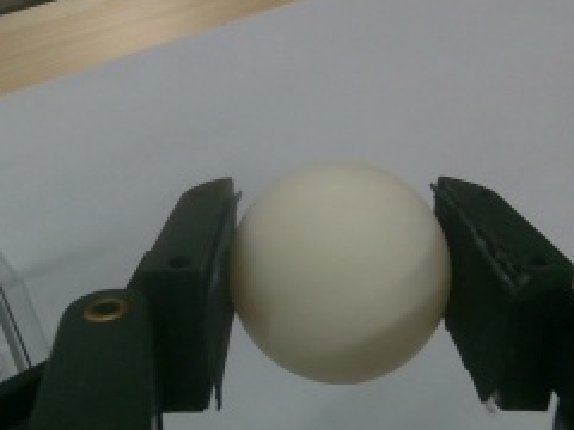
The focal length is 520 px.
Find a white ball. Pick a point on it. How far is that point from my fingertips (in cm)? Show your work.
Where the fingertips would meet: at (329, 223), depth: about 11.4 cm
White ball: at (338, 278), depth: about 7.8 cm
Forward = object depth - fingertip depth = 7.8 - 11.4 = -3.6 cm
Right of the fingertips: about -0.2 cm
Down from the fingertips: about 0.6 cm
Total distance = sqrt(forward^2 + right^2 + down^2) = sqrt((-3.6)^2 + (-0.2)^2 + 0.6^2) = 3.7 cm
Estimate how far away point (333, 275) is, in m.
0.08
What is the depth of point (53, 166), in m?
0.26
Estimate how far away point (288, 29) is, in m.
0.34
